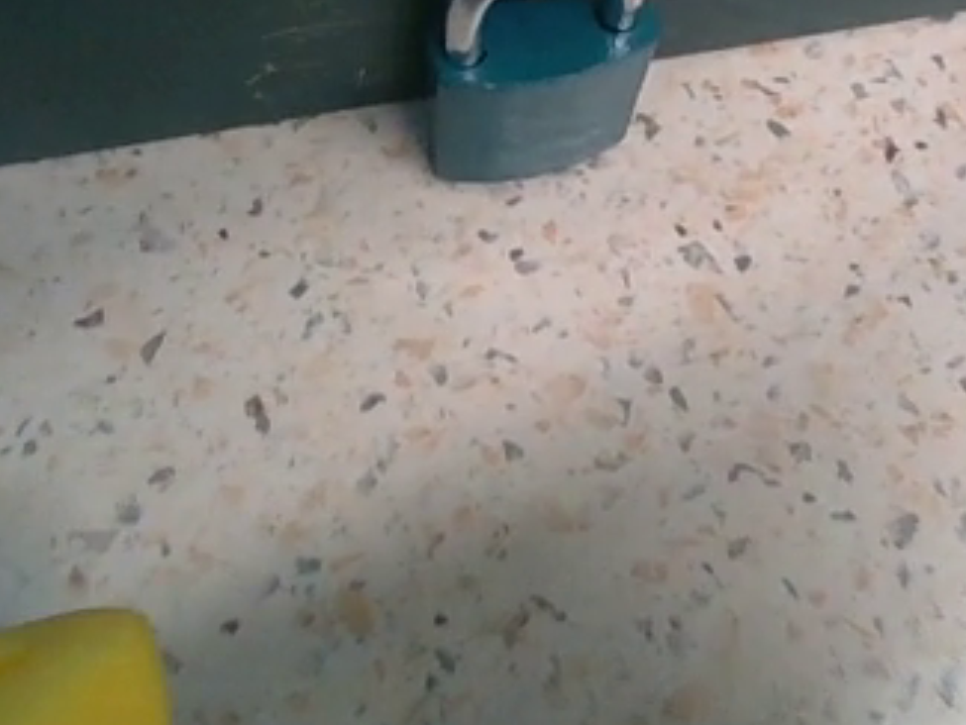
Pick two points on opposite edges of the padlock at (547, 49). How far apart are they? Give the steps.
Physical size ≈ 2.4 cm
Endpoints: (435, 49), (655, 49)
Size in pixels = 655 - 435 = 220 px
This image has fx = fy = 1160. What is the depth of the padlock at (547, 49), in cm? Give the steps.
Distance from the camera = focal length × physical size / size in pixels = 1160 × 2.4 / 220 = 12.7 cm
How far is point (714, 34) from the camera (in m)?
0.15
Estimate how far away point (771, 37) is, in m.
0.15
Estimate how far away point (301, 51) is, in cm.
12.4
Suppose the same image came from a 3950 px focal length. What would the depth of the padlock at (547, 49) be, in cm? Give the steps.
Distance from the camera = focal length × physical size / size in pixels = 3950 × 2.4 / 220 = 43.1 cm
